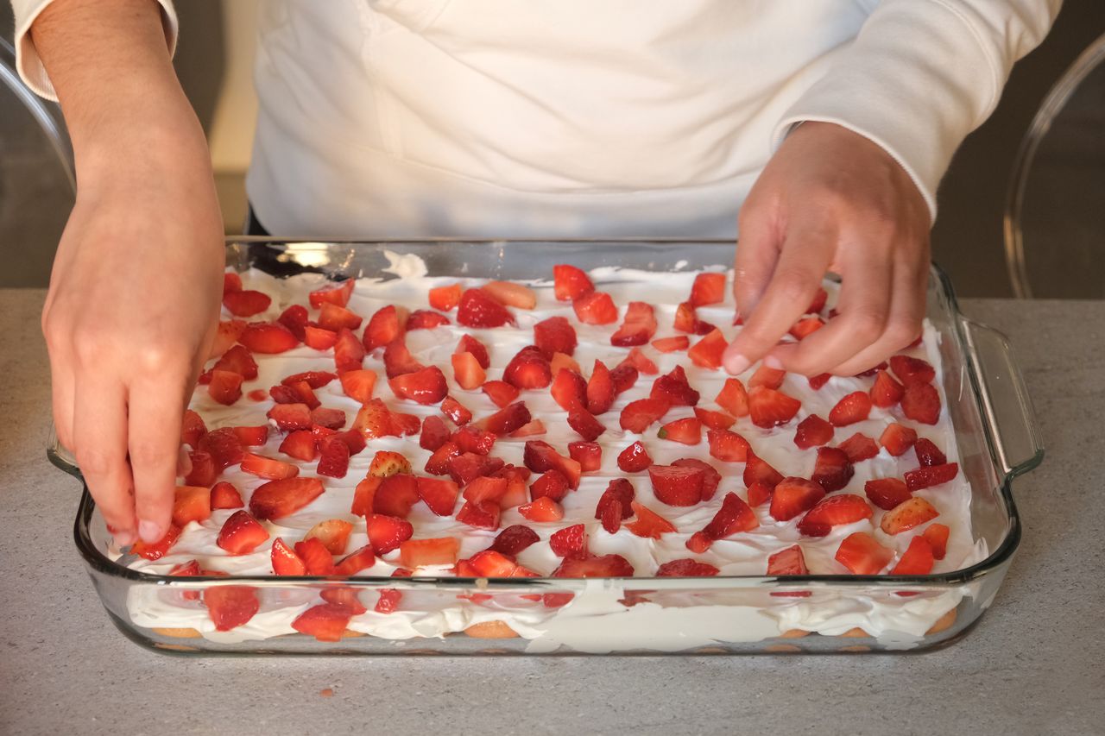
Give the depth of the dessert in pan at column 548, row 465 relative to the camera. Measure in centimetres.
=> 68.8 centimetres.
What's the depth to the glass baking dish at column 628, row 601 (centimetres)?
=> 61.5 centimetres.
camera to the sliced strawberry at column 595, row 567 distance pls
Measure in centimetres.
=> 63.2 centimetres.
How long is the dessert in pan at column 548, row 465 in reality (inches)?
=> 12.4 inches.
